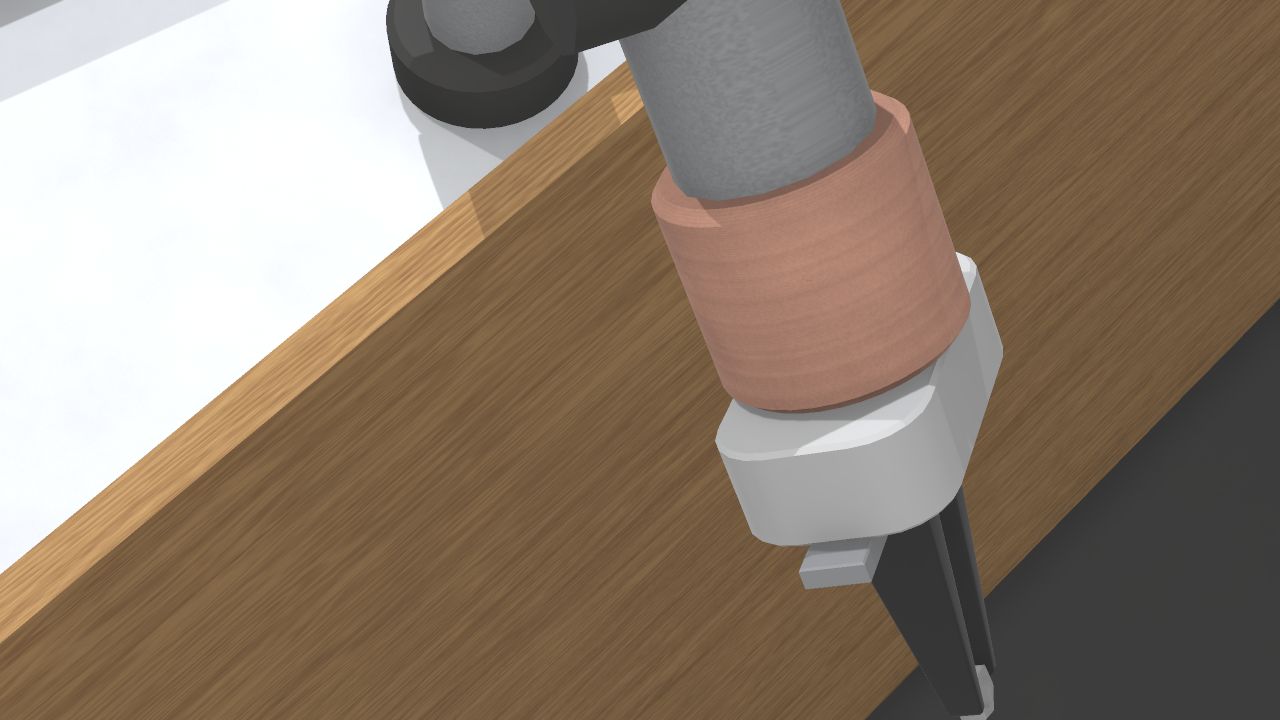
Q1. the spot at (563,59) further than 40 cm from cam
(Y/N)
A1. Y

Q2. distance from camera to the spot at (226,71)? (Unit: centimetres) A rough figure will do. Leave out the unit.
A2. 104

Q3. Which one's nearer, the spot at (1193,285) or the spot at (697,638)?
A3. spot at (697,638)

